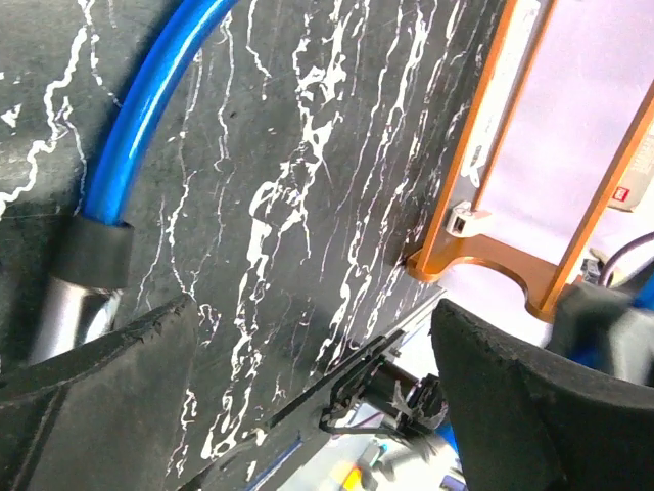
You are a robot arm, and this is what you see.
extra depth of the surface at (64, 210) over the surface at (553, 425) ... 7.0cm
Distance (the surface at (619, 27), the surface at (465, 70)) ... 34.7cm
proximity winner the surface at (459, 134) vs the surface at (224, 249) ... the surface at (224, 249)
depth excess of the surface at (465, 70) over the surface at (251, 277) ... 15.8cm
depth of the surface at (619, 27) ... 59.8cm
